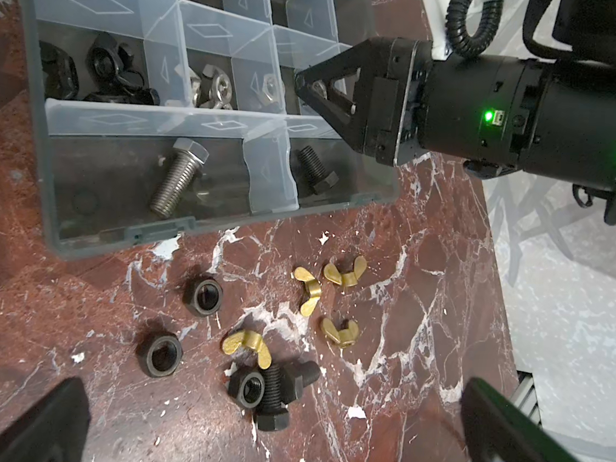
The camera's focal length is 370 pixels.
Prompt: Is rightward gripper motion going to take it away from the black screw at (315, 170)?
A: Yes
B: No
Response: B

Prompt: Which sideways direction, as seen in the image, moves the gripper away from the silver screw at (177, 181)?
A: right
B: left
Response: A

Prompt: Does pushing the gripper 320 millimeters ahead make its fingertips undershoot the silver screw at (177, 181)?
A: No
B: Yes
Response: A

